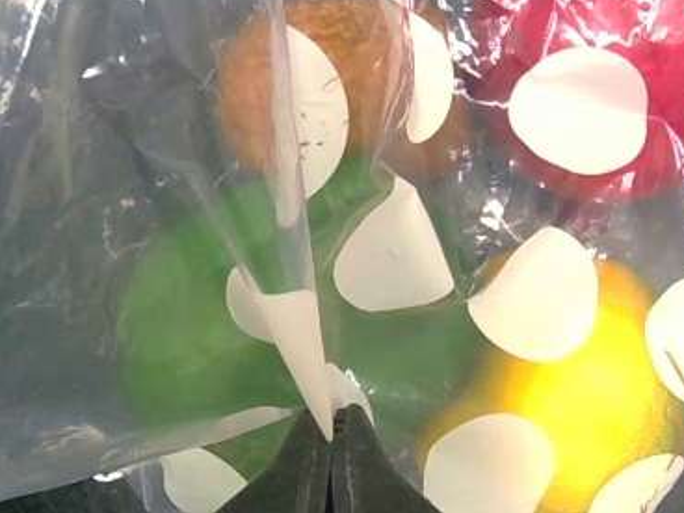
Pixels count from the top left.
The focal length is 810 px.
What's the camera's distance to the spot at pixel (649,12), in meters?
about 0.164 meters
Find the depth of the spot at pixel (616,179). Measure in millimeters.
about 165 millimeters
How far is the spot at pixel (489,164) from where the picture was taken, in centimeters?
about 16.6 centimeters
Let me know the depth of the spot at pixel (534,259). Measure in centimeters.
about 16.3 centimeters
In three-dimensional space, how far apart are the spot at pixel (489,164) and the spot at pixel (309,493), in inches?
about 3.5 inches
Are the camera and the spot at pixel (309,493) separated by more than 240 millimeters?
no
